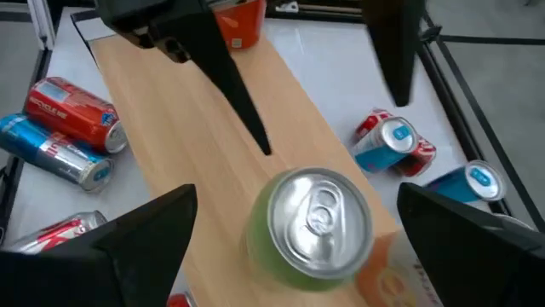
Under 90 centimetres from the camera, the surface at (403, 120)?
Yes.
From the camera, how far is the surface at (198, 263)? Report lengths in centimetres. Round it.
23 centimetres.
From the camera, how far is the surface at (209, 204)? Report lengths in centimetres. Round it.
25 centimetres.
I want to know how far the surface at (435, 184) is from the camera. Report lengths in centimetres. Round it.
38 centimetres.
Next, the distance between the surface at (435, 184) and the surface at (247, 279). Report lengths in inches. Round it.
12 inches.
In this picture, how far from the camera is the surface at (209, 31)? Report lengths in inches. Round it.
5 inches.
